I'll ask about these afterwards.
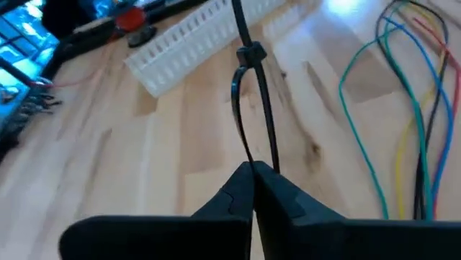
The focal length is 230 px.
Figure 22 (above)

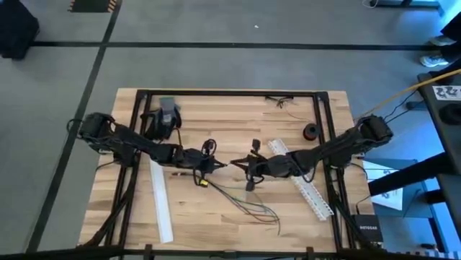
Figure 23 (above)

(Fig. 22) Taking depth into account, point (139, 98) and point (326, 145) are 23 cm apart.
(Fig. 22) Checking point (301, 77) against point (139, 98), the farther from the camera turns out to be point (139, 98).
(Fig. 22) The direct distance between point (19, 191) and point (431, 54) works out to 45 cm.
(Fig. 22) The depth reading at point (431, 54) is 21 cm.
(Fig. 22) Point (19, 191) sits 27 cm from the camera.
